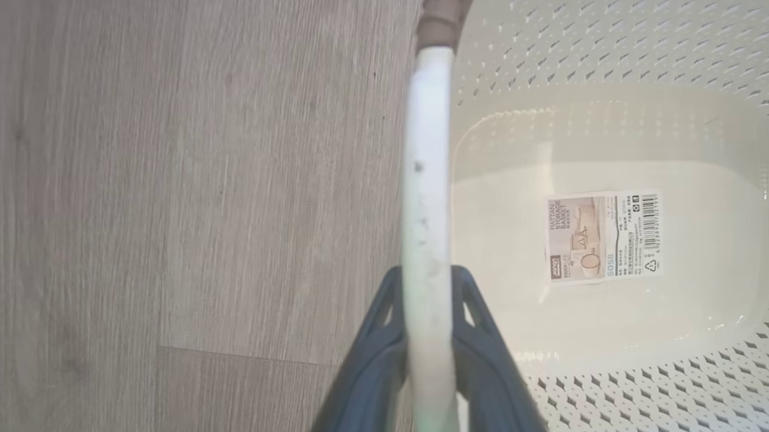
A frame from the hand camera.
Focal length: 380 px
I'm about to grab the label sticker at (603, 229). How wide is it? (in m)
0.085 meters.
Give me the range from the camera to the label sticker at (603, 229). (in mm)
268 millimeters.
